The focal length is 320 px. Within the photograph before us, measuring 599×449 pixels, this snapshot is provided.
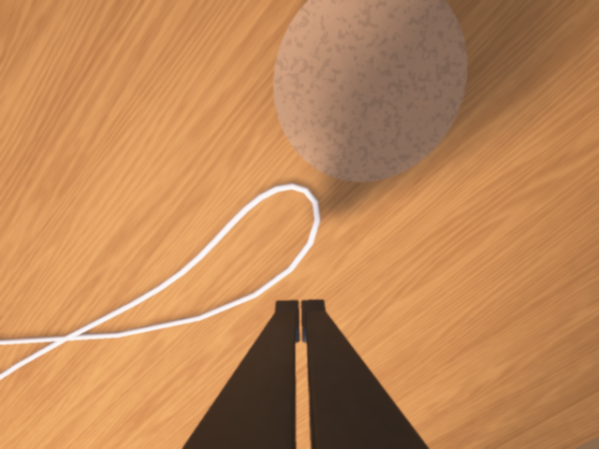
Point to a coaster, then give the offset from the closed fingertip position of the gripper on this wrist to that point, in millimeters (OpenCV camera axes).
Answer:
(369,83), offset (30, -97, 1)

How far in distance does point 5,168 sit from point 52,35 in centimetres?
7.0

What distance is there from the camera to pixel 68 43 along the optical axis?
0.438 feet

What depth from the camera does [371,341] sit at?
0.674 feet

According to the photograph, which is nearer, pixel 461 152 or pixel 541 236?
pixel 461 152

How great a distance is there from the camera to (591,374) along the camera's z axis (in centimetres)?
22.3

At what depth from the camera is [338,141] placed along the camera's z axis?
0.149 m

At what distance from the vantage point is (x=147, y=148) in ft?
0.498

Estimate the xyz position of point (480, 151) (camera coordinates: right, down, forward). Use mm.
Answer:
(89, -36, 156)

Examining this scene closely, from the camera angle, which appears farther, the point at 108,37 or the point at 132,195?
the point at 132,195

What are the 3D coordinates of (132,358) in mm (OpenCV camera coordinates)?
(-109, 88, 207)

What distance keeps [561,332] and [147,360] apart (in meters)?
0.271

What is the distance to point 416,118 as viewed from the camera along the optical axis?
14.5 centimetres

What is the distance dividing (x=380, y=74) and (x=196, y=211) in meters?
0.111

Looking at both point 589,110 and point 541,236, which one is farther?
point 541,236

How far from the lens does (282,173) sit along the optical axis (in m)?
0.159

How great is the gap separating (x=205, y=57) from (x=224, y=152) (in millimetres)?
41

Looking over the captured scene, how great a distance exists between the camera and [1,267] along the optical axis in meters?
0.176
